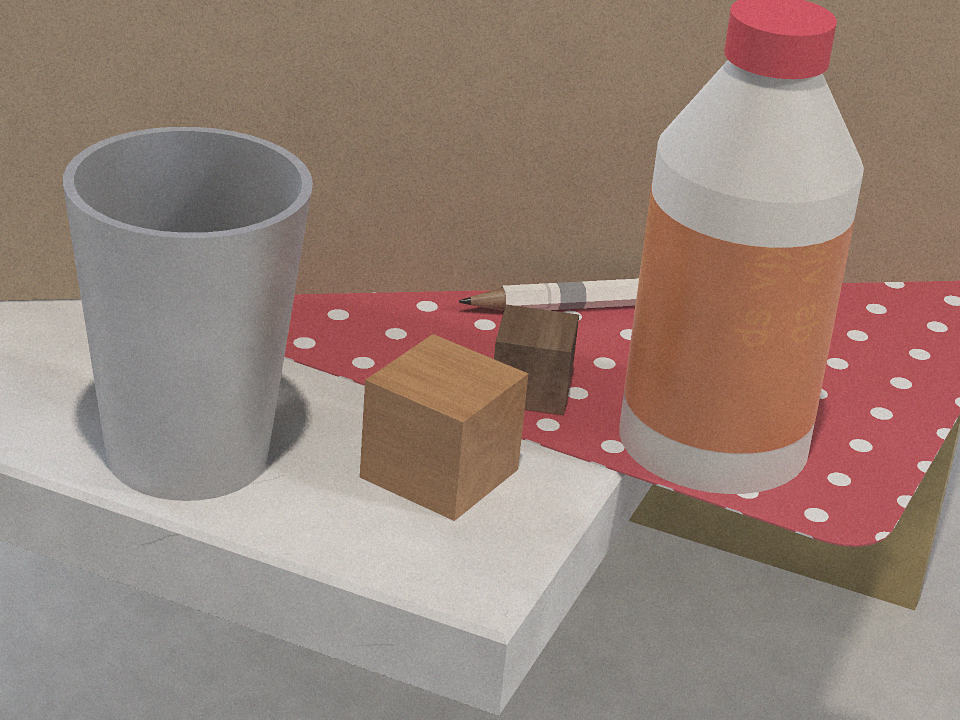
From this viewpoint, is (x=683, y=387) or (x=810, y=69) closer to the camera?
(x=810, y=69)

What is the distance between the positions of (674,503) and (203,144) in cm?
122.3

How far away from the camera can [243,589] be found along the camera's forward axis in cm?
58.8

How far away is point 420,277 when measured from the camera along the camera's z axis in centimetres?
71.2

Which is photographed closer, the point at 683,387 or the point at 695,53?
the point at 683,387

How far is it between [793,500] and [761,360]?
5.1cm

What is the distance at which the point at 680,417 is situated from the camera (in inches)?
24.15

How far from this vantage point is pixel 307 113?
67.1 centimetres

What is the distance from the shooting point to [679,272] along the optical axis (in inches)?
23.34

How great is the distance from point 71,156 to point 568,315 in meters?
0.170

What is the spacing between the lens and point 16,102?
651mm

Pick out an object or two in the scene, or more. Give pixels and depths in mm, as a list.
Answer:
- cube [539,353]: 643 mm
- cup [187,299]: 554 mm

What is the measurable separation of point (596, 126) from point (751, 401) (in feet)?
0.437

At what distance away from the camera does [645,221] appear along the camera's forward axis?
71.6cm

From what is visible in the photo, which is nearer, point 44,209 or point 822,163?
point 822,163

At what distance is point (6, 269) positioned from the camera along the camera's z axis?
682 mm

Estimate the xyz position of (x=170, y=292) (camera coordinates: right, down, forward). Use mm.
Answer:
(-84, -18, 553)

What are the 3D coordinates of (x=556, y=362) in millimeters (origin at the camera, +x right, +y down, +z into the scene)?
(24, 1, 643)
